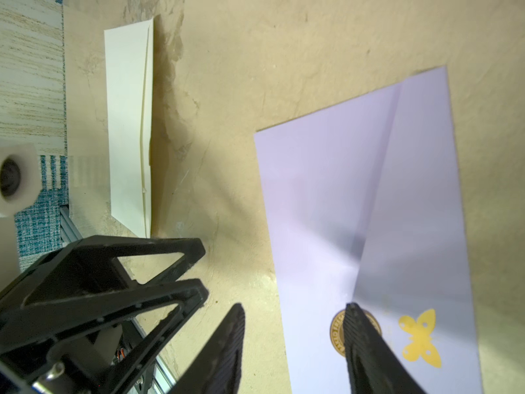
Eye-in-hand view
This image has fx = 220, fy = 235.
To have a horizontal scan of the image reach the round gold seal near (335, 334) before the gold butterfly near (421, 346), should it begin at the left or right edge?
Answer: left
Is the gold butterfly near (421, 346) more or less of a hazard to an arm working on the left side of the view than to one on the right?
Answer: less
